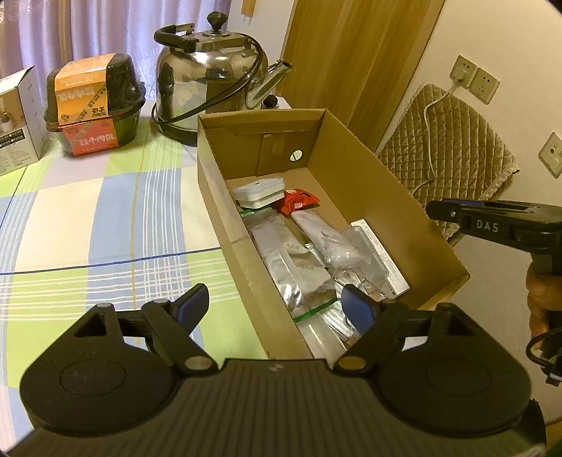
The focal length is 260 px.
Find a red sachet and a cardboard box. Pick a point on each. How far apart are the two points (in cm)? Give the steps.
Red sachet: at (297, 199), depth ≈ 40.1 cm
Cardboard box: at (241, 146), depth ≈ 38.2 cm
Gap across the image ≈ 11.6 cm
Depth gap = 40.1 − 38.2 = 1.9 cm
Straight-line distance = √(gap across the image² + depth gap²) = √(11.6² + 1.9²) = 11.8 cm
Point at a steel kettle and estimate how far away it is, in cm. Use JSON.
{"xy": [213, 70], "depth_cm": 37.6}
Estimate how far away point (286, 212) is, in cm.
39.1
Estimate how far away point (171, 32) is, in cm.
35.7
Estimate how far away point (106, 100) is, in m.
0.326
